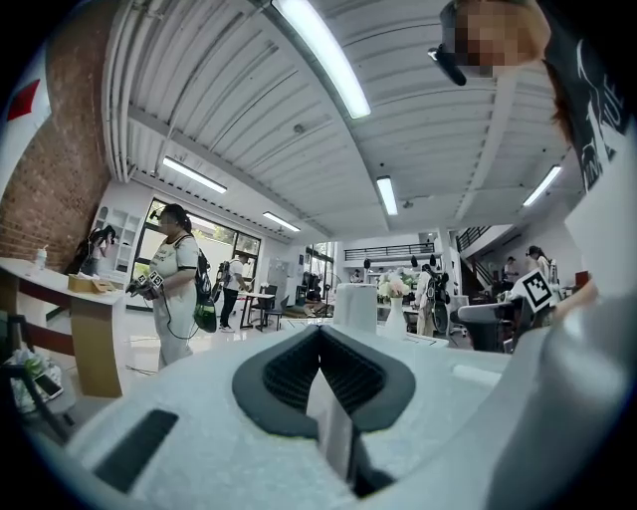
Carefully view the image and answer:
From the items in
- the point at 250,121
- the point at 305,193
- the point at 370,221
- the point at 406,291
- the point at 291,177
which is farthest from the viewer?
the point at 370,221

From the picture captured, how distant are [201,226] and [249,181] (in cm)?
233.4

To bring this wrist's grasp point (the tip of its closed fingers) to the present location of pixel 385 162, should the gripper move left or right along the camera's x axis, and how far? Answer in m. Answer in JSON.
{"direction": "right", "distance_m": 1.054}

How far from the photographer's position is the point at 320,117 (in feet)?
4.83

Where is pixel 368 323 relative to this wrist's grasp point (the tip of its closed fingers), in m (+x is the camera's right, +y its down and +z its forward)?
(0.161, 0.194, 0.358)

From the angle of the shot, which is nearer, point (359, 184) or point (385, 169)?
point (385, 169)

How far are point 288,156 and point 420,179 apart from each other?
7.707 feet

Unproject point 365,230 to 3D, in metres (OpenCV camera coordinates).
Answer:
(1.470, -0.628, 4.580)

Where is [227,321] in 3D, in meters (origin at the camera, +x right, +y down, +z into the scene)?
(-1.858, 1.439, 2.607)

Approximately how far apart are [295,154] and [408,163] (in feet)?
5.93

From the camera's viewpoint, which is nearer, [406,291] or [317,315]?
[406,291]

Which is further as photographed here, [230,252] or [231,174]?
[230,252]

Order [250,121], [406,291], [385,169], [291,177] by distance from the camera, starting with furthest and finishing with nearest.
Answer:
[291,177] > [385,169] > [250,121] > [406,291]

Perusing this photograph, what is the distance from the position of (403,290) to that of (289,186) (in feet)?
9.48

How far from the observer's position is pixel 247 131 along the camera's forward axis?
1648 mm

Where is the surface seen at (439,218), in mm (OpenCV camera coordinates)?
(3321, -880, 3448)

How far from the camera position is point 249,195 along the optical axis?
323.4cm

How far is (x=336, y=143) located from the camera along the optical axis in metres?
1.85

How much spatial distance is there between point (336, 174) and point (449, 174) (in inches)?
80.17

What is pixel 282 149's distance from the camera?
1997mm

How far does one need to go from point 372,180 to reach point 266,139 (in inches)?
71.15

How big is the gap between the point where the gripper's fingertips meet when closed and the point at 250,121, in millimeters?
2393

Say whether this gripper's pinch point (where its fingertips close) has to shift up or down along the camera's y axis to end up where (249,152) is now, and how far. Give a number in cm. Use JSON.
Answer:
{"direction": "up", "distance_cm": 161.2}

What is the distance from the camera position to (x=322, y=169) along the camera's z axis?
237.6 cm

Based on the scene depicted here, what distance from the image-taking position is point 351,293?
1.556 feet

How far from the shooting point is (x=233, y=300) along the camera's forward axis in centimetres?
270.0

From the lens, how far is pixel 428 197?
2371 mm
